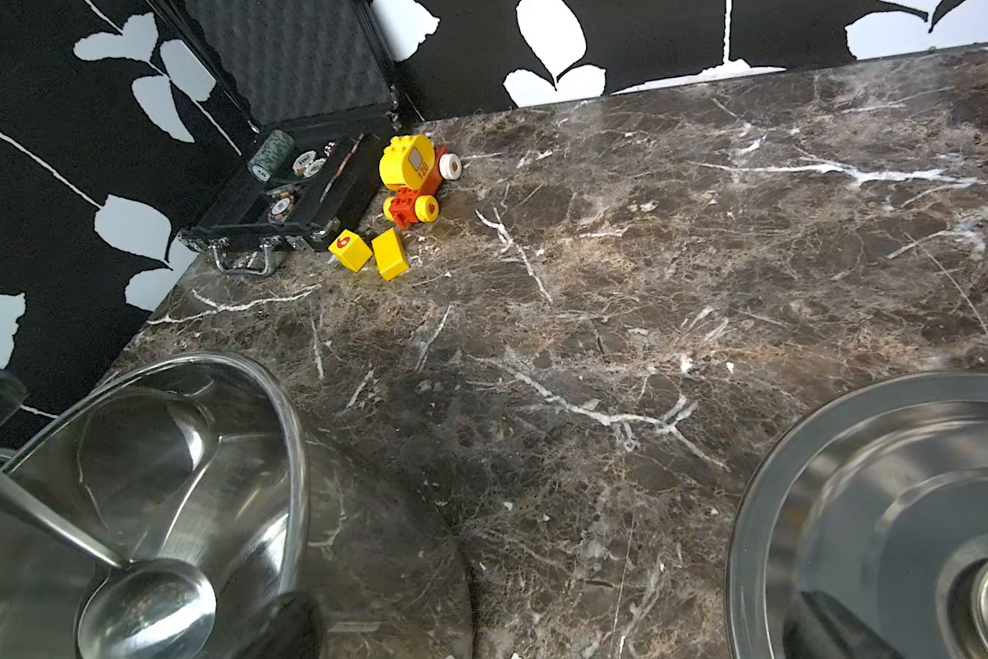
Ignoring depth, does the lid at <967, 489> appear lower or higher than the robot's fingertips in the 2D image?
Higher.
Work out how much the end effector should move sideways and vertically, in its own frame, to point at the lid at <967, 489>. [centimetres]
Right by 21.8 centimetres, down by 9.1 centimetres.
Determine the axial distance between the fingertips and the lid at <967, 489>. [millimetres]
130 millimetres.
